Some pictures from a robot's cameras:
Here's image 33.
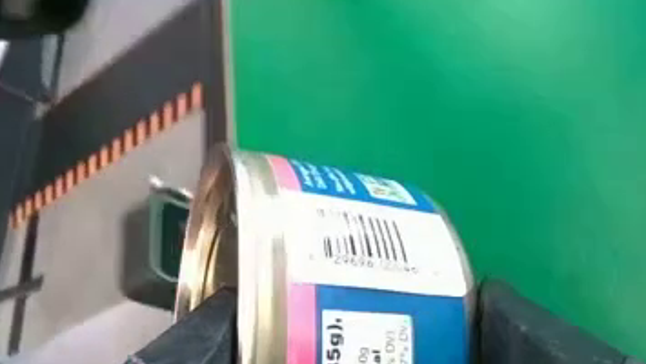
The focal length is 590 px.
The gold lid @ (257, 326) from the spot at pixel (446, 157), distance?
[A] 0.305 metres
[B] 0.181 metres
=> B
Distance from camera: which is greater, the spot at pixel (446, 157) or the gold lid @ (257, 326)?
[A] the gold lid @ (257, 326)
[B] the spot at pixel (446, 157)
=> B
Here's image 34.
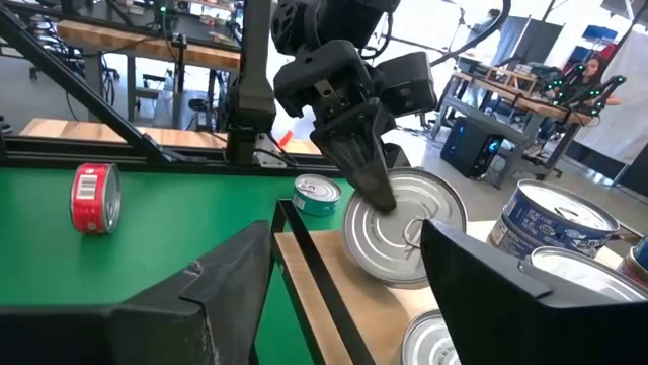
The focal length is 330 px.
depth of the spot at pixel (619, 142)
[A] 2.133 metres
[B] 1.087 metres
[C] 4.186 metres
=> C
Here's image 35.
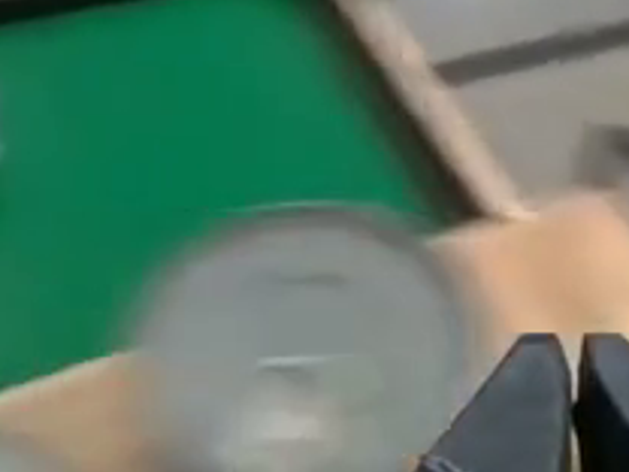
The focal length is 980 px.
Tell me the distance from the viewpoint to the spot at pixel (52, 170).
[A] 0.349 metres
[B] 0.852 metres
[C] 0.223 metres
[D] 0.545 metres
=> D
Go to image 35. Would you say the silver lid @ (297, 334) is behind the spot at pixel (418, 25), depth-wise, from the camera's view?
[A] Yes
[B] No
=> B
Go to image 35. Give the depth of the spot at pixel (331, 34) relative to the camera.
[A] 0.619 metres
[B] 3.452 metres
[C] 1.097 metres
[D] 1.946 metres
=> A
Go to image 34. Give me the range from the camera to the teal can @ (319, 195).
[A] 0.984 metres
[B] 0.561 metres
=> B
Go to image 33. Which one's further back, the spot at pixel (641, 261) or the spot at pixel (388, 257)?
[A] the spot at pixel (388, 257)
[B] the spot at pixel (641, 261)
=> B
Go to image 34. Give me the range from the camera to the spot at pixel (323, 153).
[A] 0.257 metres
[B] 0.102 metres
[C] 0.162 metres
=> A
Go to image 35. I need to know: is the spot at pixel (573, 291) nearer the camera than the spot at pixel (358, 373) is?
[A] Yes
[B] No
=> B
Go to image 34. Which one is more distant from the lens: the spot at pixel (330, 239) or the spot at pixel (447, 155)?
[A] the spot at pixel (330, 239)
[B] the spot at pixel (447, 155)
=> B
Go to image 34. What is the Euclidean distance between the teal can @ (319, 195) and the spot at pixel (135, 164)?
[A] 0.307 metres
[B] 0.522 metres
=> A
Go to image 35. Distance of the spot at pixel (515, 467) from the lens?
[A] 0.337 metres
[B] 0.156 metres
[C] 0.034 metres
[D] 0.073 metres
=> D
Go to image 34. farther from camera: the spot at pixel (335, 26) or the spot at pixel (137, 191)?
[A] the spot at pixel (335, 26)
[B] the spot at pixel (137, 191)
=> B
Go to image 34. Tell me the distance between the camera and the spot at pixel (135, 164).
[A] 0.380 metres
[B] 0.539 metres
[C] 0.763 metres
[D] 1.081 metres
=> B
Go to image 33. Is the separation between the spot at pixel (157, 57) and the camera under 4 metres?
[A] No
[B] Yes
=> B
